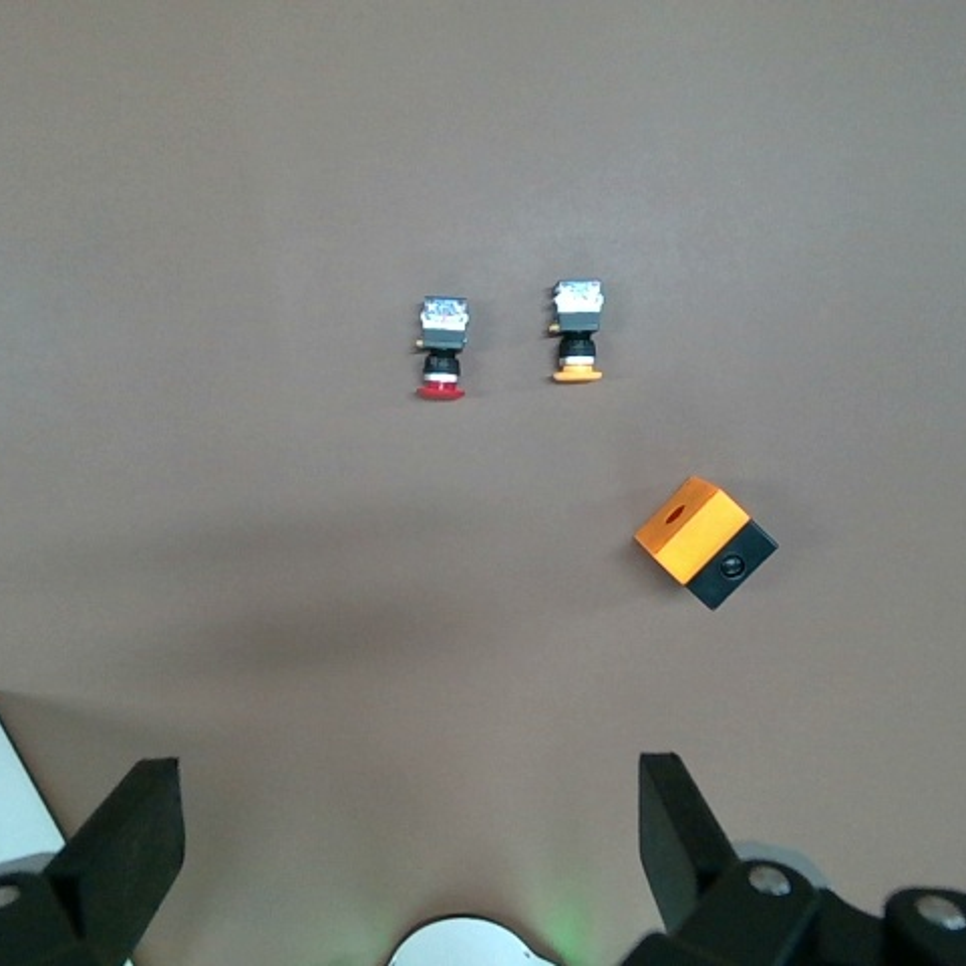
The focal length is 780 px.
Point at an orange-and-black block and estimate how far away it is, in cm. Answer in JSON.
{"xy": [701, 534], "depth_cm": 58.5}
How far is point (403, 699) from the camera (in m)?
0.687
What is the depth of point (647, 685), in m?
0.685
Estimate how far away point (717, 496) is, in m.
0.581
